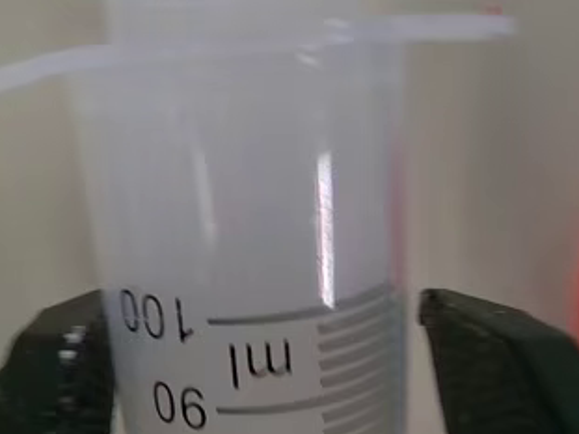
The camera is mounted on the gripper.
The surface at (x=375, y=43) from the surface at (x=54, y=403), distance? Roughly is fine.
2 inches.
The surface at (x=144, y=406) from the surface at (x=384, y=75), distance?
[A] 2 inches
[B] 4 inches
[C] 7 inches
A
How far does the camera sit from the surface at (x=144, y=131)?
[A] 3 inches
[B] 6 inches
A
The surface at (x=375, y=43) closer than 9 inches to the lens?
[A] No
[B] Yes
B
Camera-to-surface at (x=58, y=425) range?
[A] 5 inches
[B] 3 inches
B
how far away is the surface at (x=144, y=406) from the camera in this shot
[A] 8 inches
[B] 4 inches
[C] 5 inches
B
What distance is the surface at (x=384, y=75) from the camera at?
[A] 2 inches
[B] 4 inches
B
